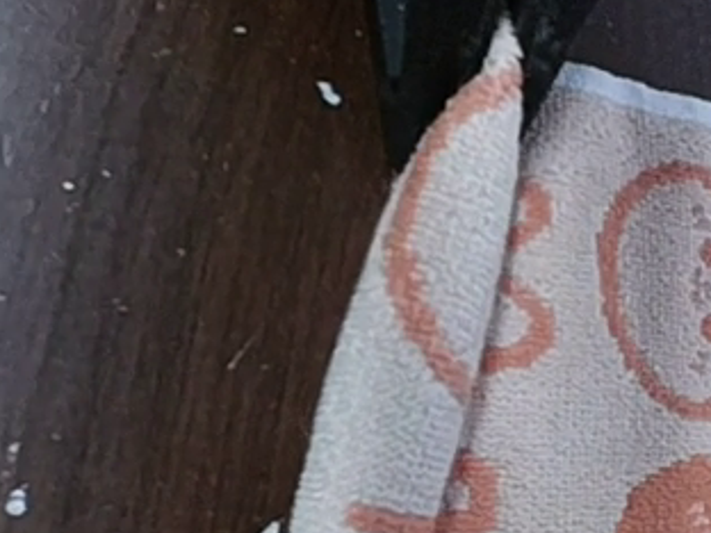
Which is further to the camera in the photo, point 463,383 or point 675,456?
point 675,456

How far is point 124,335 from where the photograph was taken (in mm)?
117

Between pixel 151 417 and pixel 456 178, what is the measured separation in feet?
0.195

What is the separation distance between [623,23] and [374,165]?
7.3 cm

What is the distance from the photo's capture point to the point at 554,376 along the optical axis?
133 mm

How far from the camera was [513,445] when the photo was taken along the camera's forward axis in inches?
5.03

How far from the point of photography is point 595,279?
0.457ft

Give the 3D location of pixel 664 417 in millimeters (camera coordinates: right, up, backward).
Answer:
(59, -29, -138)

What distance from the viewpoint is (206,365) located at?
0.121 metres

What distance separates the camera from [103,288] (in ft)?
0.386

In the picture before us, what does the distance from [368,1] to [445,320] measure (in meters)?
0.055

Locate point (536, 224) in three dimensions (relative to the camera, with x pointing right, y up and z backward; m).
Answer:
(0.033, 0.008, -0.138)

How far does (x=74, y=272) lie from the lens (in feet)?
0.383

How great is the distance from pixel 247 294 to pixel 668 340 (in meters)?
0.081

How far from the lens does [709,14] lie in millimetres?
173

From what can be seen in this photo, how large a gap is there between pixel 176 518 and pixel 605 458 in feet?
0.248

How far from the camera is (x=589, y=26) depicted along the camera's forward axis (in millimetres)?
158

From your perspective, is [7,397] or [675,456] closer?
[7,397]

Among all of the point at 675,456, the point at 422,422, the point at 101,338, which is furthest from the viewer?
the point at 675,456

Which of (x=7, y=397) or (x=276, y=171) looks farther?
(x=276, y=171)

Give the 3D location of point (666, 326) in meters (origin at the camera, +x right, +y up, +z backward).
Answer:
(0.061, -0.012, -0.142)

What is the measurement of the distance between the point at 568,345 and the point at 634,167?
4.1 centimetres

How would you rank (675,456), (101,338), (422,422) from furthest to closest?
(675,456) > (101,338) > (422,422)
